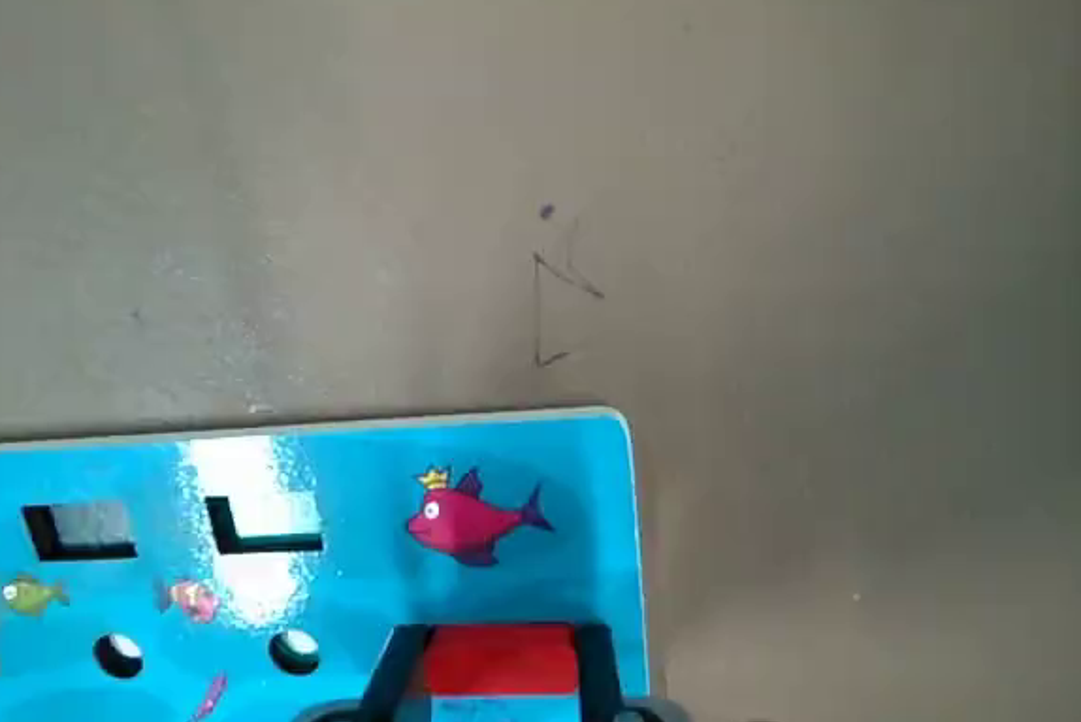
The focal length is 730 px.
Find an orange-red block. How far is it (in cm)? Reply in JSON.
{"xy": [501, 662], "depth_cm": 15.4}
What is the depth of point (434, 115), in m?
0.135
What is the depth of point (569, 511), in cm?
15.3
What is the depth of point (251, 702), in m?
0.174
